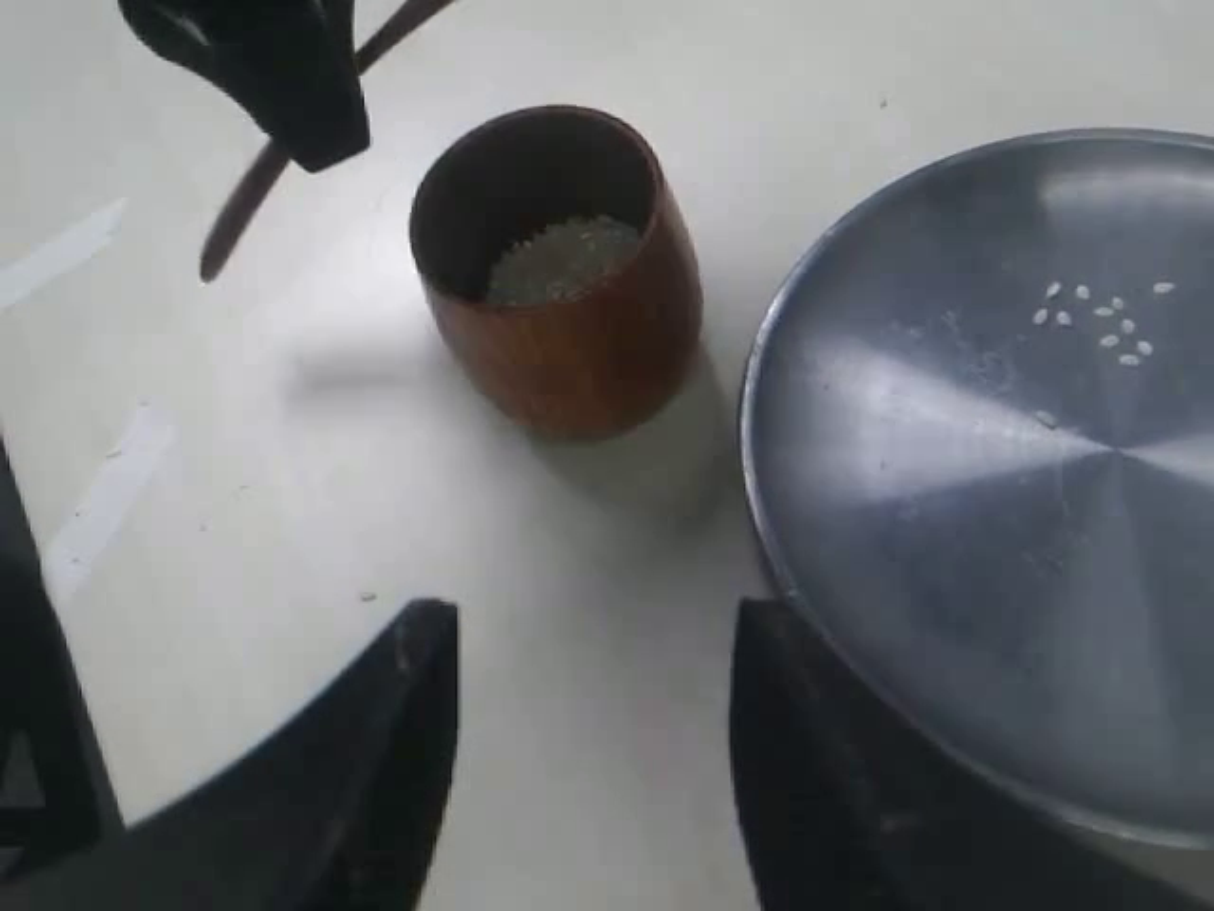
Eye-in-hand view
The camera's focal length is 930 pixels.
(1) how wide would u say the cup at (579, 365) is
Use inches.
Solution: The cup at (579, 365): about 2.6in.
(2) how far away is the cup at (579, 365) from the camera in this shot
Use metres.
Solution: 0.235m, roughly.
